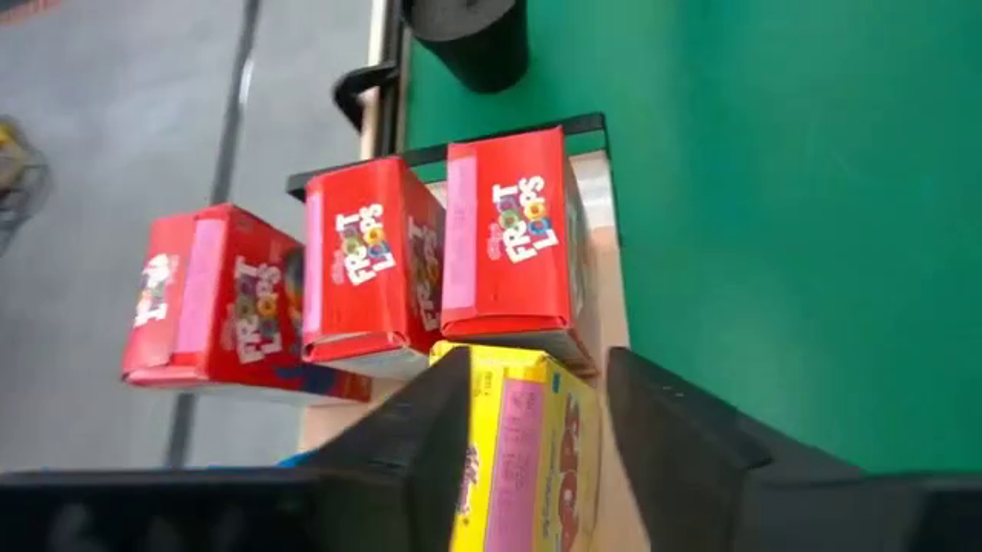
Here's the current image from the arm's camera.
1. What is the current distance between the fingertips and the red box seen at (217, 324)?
Distance from the claw tips to the red box seen at (217, 324) is estimated at 0.142 m.
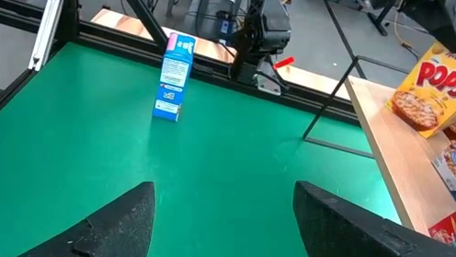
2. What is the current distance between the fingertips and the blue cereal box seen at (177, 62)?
Distance from the claw tips to the blue cereal box seen at (177, 62) is estimated at 0.352 m.
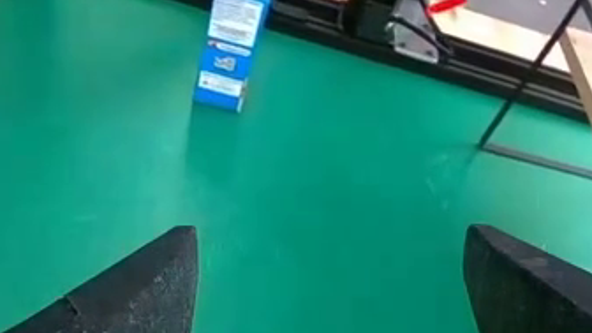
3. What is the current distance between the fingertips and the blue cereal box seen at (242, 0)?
Distance from the claw tips to the blue cereal box seen at (242, 0) is estimated at 0.354 m.
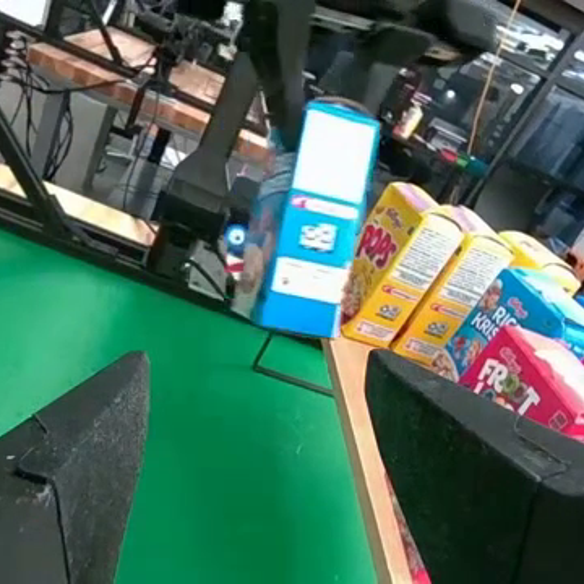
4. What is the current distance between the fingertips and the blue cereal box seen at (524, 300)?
Distance from the claw tips to the blue cereal box seen at (524, 300) is estimated at 0.304 m.
